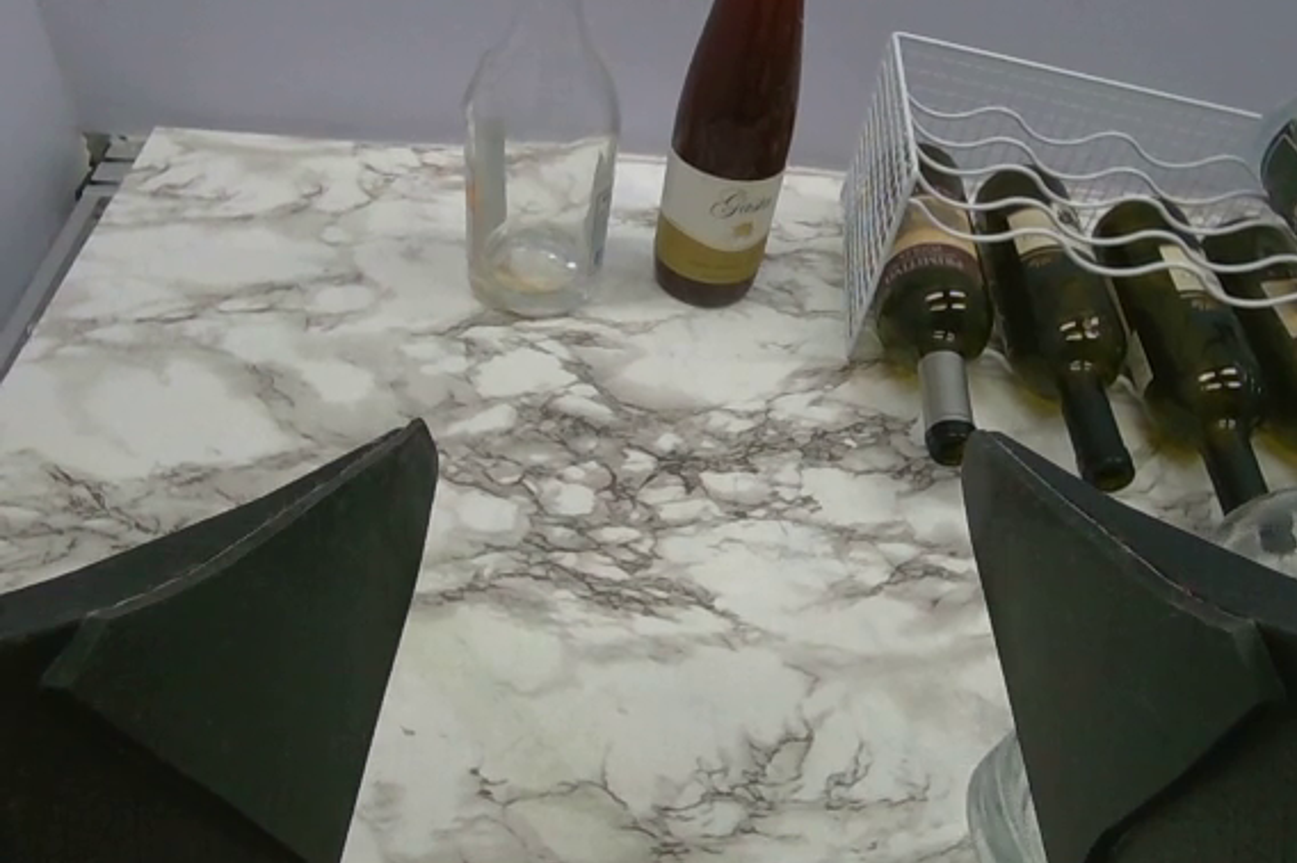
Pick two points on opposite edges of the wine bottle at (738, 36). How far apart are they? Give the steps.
Actual size: about 5.5 cm
Edge pixels: (705, 30), (799, 48)
Apparent size = sqrt((799 - 705)^2 + (48 - 30)^2) = 96 px
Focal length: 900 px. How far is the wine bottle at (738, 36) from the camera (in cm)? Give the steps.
Depth = focal length * actual size / apparent size = 900 * 5.5 / 96 = 51.6 cm
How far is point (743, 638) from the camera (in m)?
0.44
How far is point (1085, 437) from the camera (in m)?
0.51
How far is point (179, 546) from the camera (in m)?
0.09
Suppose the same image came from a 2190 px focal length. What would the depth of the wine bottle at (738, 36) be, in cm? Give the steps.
Depth = focal length * actual size / apparent size = 2190 * 5.5 / 96 = 125.5 cm
